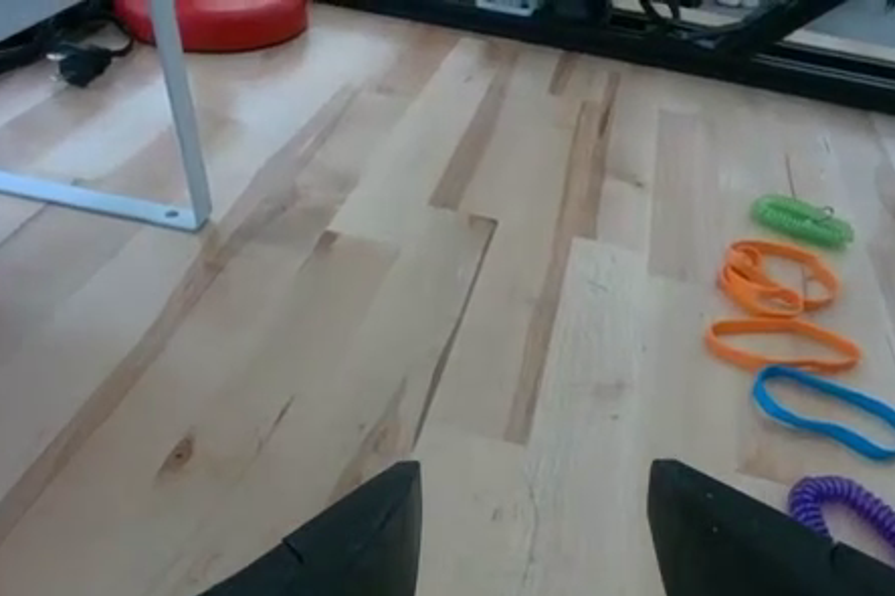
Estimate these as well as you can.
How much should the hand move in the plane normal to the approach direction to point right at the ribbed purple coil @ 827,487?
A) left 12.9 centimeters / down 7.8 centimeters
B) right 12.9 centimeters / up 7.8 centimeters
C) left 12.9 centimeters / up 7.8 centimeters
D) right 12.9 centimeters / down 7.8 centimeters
D)
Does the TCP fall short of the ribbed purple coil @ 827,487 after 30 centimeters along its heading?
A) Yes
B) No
B)
